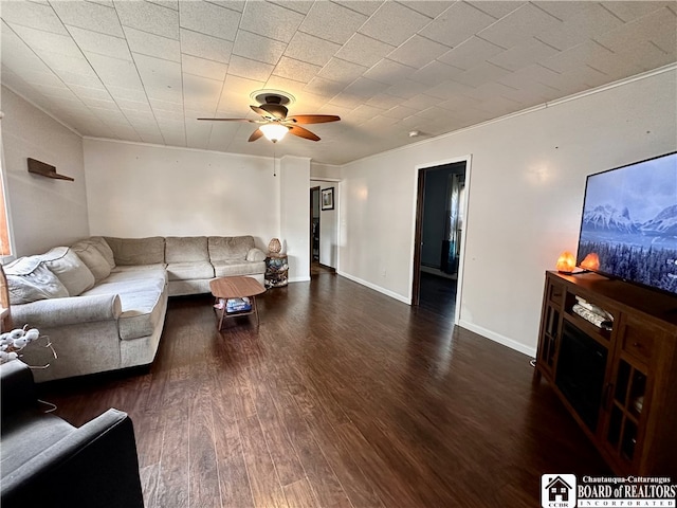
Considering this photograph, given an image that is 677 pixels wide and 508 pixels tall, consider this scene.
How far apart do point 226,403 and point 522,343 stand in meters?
2.79

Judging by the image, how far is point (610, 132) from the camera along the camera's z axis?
7.32ft

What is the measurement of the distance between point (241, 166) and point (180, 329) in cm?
330

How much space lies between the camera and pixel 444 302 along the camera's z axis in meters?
4.55

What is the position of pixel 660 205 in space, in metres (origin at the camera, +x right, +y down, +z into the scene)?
(1.71, -0.25, 1.51)

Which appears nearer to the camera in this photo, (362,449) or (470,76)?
(362,449)

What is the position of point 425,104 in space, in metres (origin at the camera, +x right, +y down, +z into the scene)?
(0.83, -1.42, 2.71)

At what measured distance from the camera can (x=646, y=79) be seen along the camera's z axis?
2.04 meters

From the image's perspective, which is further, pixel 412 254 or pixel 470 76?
pixel 412 254

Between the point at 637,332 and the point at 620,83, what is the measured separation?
6.45 ft

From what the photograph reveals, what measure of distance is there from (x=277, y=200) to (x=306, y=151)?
1.29 metres

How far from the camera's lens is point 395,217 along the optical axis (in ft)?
15.3

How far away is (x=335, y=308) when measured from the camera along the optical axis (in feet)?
13.5

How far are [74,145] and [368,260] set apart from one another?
4.77m

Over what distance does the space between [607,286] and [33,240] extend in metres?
4.88

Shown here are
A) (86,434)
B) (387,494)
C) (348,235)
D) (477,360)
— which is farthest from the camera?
(348,235)

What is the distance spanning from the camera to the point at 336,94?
253 centimetres

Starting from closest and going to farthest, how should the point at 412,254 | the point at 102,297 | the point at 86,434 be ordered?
the point at 86,434, the point at 102,297, the point at 412,254

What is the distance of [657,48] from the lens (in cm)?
175

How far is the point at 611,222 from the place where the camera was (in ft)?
6.08

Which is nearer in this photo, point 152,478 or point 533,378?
point 152,478

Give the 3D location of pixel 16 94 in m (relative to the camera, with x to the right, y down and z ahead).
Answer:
(-2.96, -1.46, 2.62)

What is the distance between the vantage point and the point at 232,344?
2930mm
